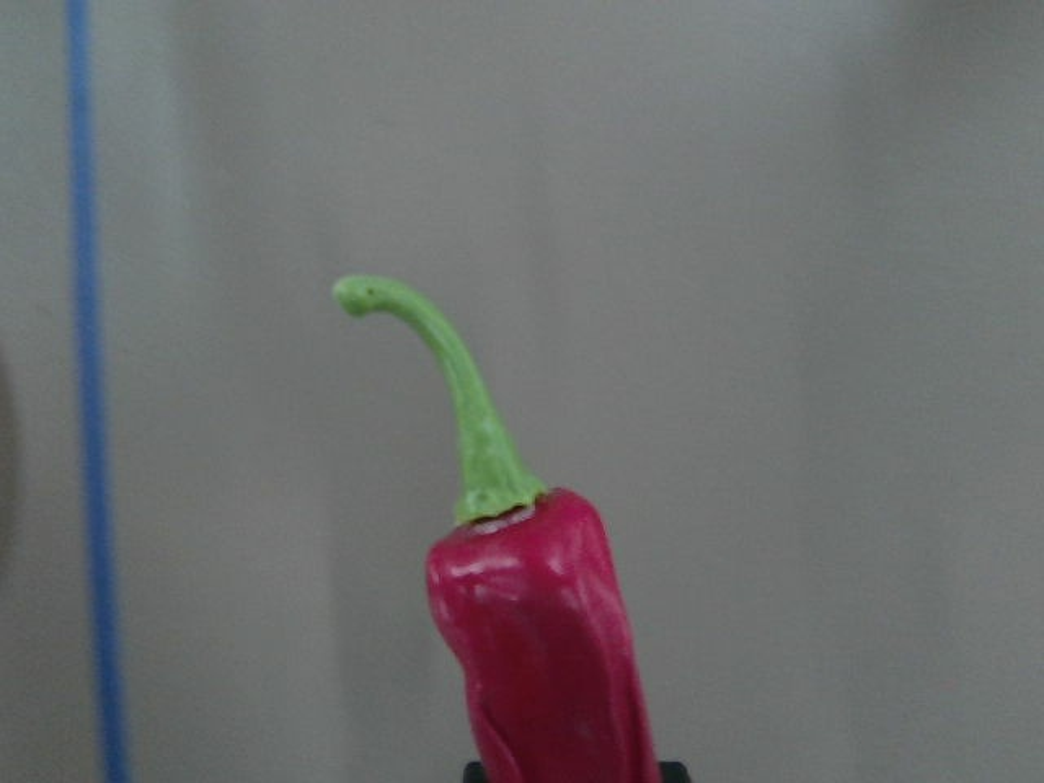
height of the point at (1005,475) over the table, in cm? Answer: 0.0 cm
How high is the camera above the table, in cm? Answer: 26.1 cm
